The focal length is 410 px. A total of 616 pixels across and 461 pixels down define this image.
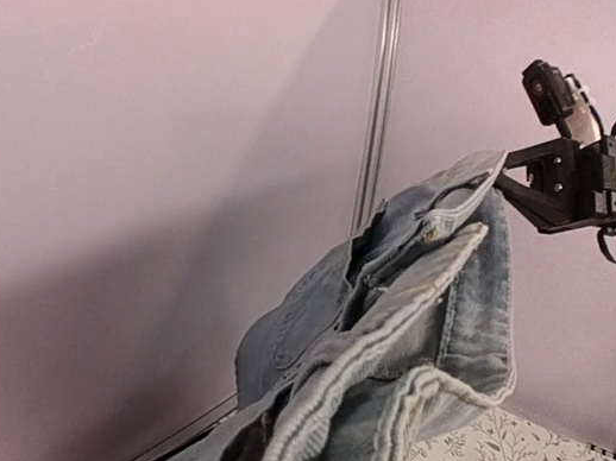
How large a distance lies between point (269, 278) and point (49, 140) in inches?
16.64

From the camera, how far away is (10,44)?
0.25m

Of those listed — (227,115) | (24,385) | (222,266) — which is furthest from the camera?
(222,266)

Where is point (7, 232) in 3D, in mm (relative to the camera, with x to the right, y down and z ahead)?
(-271, 0, 297)

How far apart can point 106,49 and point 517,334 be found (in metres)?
0.80

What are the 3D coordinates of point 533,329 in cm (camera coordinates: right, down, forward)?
(43.6, 18.7, 68.4)

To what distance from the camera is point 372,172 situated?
813mm

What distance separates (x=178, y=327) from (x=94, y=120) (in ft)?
0.98

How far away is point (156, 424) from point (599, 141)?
2.102 feet

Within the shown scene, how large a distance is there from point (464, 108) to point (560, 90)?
0.42 m

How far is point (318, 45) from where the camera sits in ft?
1.91

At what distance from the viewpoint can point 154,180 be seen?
1.386ft

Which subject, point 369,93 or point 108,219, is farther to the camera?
point 369,93

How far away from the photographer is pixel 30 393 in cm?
34.7

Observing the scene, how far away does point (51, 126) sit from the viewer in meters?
0.31

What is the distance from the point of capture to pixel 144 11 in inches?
13.43

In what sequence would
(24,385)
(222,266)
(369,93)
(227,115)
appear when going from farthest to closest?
(369,93)
(222,266)
(227,115)
(24,385)

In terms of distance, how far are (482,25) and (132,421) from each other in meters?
0.85

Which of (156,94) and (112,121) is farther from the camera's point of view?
(156,94)

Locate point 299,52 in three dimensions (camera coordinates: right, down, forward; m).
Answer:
(-0.011, -0.258, 0.552)

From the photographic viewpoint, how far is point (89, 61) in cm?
31.6

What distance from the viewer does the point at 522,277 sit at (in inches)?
26.87

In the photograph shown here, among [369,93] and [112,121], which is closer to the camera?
[112,121]
